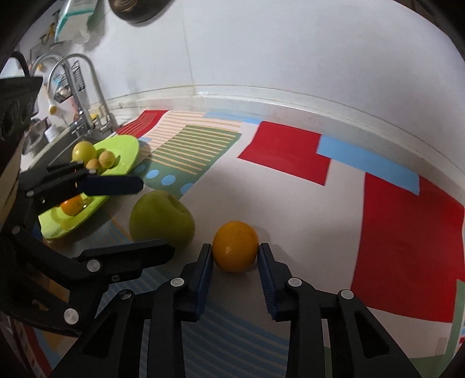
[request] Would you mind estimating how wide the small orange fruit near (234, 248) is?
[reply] Just about 2.9 cm.
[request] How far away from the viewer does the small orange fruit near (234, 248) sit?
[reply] Depth: 10.4 cm.
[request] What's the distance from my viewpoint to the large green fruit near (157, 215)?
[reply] Its depth is about 10.5 cm.
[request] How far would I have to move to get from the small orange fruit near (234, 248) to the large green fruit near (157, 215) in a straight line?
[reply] I'd say 5.2 cm.
